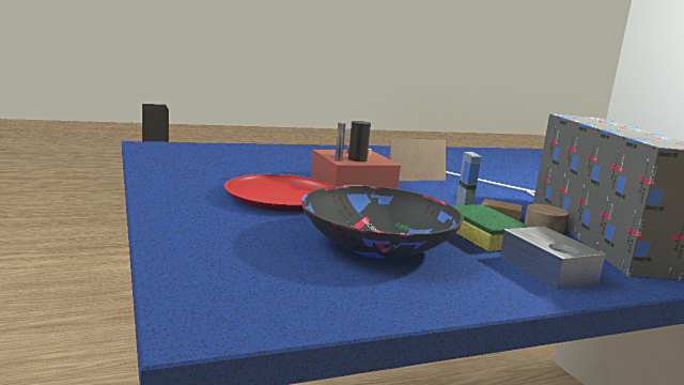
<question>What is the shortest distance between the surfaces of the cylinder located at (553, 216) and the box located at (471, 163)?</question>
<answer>7.3cm</answer>
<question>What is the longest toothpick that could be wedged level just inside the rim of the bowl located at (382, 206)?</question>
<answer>16.6cm</answer>
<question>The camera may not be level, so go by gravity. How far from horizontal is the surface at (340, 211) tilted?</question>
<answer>40°</answer>
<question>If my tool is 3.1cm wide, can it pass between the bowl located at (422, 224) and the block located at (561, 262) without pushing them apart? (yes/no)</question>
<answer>yes</answer>
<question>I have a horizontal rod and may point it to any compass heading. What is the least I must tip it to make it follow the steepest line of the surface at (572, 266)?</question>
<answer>90°</answer>
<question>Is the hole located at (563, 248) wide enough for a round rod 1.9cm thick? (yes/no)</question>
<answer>yes</answer>
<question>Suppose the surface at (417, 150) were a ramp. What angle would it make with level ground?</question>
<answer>76°</answer>
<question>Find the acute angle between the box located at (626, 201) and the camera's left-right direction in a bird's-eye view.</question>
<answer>87°</answer>
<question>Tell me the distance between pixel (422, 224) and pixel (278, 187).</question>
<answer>23.7cm</answer>
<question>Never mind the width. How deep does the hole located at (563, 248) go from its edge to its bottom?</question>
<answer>0.6cm</answer>
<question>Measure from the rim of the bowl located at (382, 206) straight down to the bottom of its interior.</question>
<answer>4.1cm</answer>
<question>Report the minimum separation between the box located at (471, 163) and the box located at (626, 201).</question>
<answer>12.5cm</answer>
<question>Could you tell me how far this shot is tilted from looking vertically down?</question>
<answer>75°</answer>
